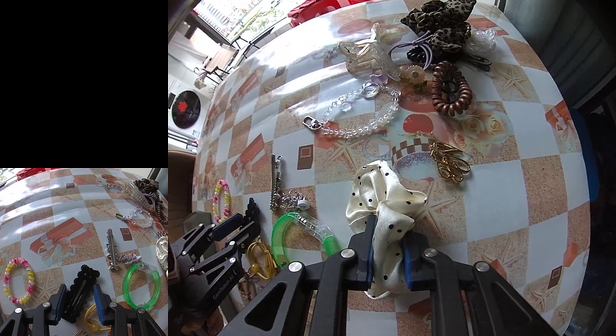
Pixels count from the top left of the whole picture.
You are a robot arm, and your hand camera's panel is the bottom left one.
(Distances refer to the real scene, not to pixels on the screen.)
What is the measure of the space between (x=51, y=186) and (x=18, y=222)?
5.02 inches

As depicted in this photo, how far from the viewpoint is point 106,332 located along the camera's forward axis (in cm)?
10.2

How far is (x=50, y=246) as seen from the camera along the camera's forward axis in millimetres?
143

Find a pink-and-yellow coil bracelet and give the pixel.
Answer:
(19,280)

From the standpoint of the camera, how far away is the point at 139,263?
12.7 cm

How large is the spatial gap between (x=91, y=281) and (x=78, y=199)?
0.536 ft

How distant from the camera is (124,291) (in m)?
0.116

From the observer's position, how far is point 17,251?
0.449 ft

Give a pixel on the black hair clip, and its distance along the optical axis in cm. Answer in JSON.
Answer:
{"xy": [80, 294], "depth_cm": 11.4}

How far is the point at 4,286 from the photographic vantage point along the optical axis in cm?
10.8

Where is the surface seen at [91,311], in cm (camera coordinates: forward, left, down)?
(10.8, -1.1, 7.8)

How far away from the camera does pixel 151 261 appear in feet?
0.475

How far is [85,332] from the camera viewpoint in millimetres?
101

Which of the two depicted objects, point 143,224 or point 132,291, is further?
point 143,224

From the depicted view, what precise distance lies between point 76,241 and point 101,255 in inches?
1.73

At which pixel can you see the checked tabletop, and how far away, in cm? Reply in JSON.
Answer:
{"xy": [63, 207], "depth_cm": 17.1}

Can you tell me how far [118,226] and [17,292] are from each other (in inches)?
8.23

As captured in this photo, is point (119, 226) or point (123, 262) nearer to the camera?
point (123, 262)

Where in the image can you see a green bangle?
[142, 286]

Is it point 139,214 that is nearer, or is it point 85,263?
point 85,263

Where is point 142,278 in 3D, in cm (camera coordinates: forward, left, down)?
(13.4, -9.9, 4.1)
